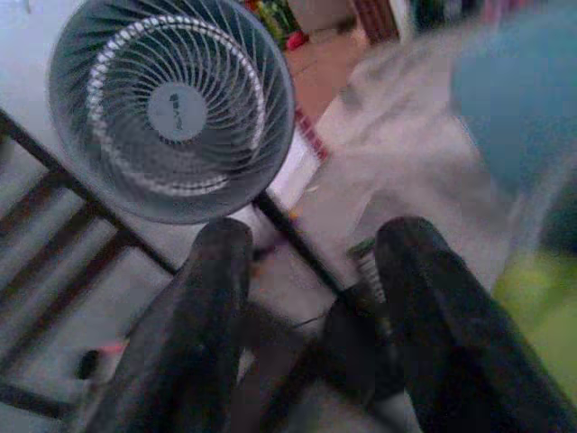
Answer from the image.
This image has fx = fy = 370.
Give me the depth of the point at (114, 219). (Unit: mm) 941 millimeters.
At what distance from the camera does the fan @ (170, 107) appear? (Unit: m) 0.468 meters.
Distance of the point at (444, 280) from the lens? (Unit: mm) 70 millimeters.
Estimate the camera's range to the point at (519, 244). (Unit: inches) 8.9 inches.
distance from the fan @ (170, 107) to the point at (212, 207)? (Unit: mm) 141 millimeters.
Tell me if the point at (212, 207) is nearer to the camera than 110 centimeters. Yes.
